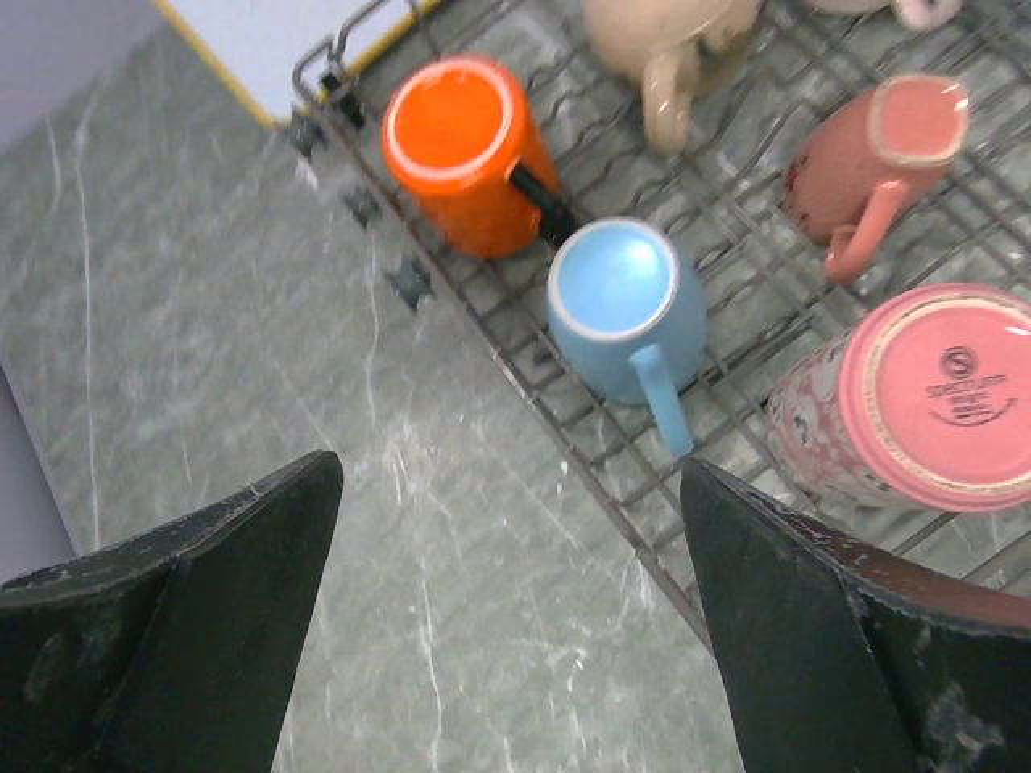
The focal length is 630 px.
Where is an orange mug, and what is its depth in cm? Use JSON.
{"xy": [463, 144], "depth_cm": 33.0}
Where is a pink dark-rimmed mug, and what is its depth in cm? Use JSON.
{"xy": [890, 145], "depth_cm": 28.2}
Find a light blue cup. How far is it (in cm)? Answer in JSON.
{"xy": [624, 293], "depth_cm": 27.7}
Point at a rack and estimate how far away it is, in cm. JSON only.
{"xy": [714, 197], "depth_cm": 39.0}
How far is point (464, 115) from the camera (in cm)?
33.4
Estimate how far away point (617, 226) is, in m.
0.282
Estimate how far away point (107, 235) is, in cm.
48.7
